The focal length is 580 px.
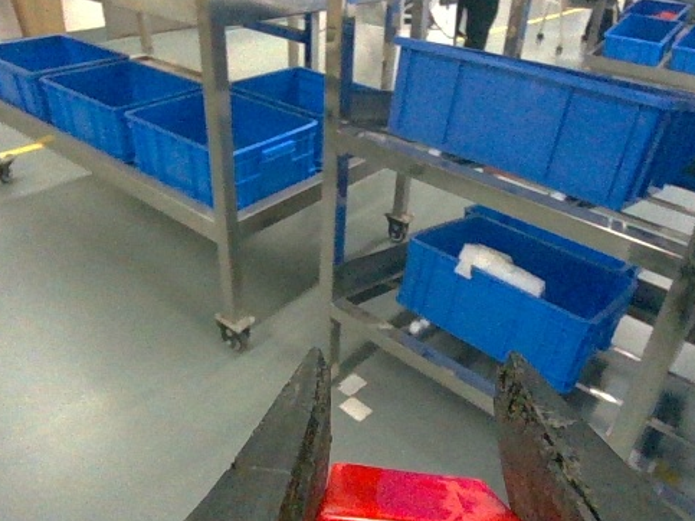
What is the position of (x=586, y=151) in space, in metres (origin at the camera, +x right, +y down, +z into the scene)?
(0.362, -0.165, 0.865)

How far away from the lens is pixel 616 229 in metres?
0.82

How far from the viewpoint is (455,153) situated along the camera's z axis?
39.87 inches

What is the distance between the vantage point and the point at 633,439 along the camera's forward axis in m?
0.92

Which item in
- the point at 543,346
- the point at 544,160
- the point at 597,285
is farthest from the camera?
the point at 597,285

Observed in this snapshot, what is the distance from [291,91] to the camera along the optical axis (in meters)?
1.95

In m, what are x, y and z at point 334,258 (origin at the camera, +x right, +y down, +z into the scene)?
(-0.029, -0.005, 1.260)

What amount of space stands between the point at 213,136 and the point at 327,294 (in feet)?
1.40

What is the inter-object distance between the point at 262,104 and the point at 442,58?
31.79 inches

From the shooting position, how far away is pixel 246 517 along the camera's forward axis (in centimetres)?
6.6

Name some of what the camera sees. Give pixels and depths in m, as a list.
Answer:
- shelf (337, 141): 1.107 m
- white packet (500, 268): 1.157 m

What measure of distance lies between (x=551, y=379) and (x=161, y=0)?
109.1 centimetres

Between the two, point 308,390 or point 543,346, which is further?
point 543,346

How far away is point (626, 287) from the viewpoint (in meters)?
1.23

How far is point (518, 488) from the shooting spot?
0.08m

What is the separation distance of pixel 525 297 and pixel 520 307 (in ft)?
0.08

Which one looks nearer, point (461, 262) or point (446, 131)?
point (446, 131)

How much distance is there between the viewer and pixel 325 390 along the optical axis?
9.0 cm
